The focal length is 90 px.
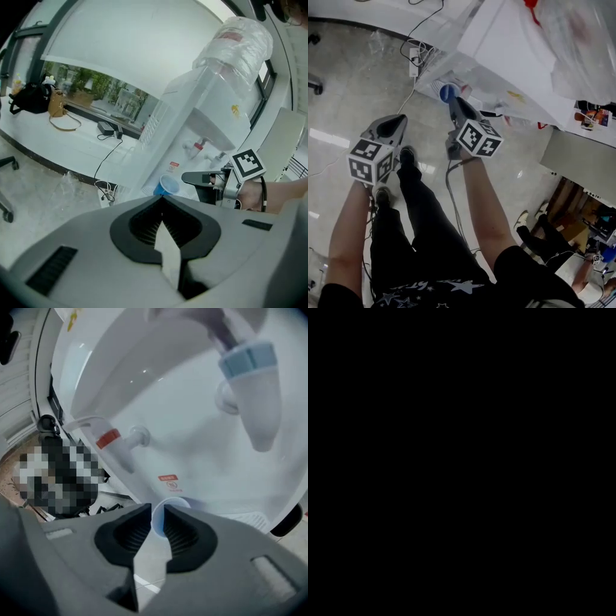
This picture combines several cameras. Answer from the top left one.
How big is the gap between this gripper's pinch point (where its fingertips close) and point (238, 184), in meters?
0.14

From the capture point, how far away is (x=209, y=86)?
0.482ft

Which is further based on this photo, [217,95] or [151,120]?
[151,120]

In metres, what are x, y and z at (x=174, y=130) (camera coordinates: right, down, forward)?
(0.045, -0.054, 0.198)

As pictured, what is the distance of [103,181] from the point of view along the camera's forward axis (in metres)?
0.64

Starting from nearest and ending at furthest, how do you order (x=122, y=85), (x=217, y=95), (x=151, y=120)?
(x=217, y=95) < (x=151, y=120) < (x=122, y=85)

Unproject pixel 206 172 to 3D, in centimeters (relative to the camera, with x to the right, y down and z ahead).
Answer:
(12.7, 4.5, 19.7)

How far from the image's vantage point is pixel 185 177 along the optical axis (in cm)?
23.2

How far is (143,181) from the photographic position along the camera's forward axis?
27.5 centimetres

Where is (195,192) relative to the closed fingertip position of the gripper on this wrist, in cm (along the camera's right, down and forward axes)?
(17.6, 12.7, 26.9)

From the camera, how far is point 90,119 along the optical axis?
0.65 meters

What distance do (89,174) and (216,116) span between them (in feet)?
2.56

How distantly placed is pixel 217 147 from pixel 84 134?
692 millimetres

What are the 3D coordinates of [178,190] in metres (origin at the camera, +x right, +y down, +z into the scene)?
(0.077, 0.114, 0.266)

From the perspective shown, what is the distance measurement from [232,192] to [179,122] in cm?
18.0

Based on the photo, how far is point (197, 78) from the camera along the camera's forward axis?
14.3 cm

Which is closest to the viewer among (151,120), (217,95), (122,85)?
(217,95)

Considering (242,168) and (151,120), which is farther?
(151,120)

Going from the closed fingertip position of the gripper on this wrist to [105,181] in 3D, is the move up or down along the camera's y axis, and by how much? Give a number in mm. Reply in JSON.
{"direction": "down", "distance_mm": 160}

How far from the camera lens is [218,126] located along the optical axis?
0.20m

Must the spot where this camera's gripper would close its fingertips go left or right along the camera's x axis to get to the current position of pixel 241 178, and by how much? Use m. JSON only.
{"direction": "right", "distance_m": 0.146}

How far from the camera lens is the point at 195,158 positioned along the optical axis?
29.5 cm

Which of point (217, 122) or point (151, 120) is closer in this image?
point (217, 122)

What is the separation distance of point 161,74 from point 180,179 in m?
0.79

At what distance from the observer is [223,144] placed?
0.846 ft

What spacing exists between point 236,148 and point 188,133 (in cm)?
21.5

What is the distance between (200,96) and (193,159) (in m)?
0.20
